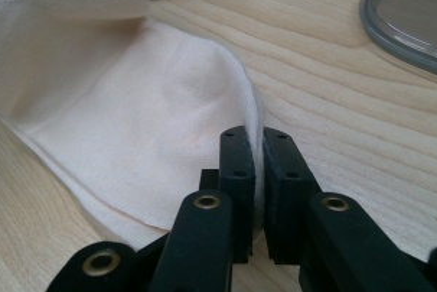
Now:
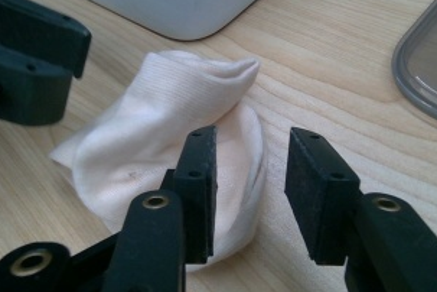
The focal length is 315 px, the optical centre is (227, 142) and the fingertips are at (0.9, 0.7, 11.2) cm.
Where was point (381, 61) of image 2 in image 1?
[349, 7]
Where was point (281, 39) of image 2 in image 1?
out of view
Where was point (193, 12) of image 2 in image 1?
out of view
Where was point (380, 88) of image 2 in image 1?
[347, 34]
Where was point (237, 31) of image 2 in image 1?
out of view
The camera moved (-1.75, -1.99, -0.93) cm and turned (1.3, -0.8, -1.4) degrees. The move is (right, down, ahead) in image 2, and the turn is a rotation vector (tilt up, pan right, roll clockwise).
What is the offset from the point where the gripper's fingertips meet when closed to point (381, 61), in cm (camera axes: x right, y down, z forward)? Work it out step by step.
In image 1: (349, 7)
Lens distortion: small
Corrected for the turn = (349, 7) rotated by (-1.3, 0.8, 1.4) degrees = (356, 18)
Parallax in y = 18 - 61 = -43 px
Pixels from centre = 18 - 142 = -124 px
Depth = (focal length * move down - pixels from centre * move ahead) / parallax = (315 * (-1.99) - (-124) * (-0.93)) / (-43) = (-626.85 - 115.32) / (-43) = -742.17 / (-43) = 17.3 cm
Right of the camera = (x - centre x) * depth / focal length = (381 - 227) * 17.3 / 315 = 8.5 cm
Down from the camera = (y - centre y) * depth / focal length = (61 - 142) * 17.3 / 315 = -4.4 cm
Offset = (right, down, depth) - fingertips = (8.5, -4.4, 17.3) - (0.9, 0.7, 11.2) = (7.6, -5.1, 6.1) cm
Between the fingers? no
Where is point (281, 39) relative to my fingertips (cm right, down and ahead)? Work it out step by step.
In image 1: out of view, so can't triangulate
Depth by eye: about 19.3 cm
Right of the camera = (x - centre x) * depth / focal length = (281 - 227) * 19.3 / 315 = 3.3 cm
Down from the camera = (y - centre y) * depth / focal length = (39 - 142) * 19.3 / 315 = -6.3 cm
Offset = (right, down, depth) - fingertips = (3.3, -6.3, 19.3) - (0.9, 0.7, 11.2) = (2.4, -7.0, 8.1) cm
Between the fingers? no
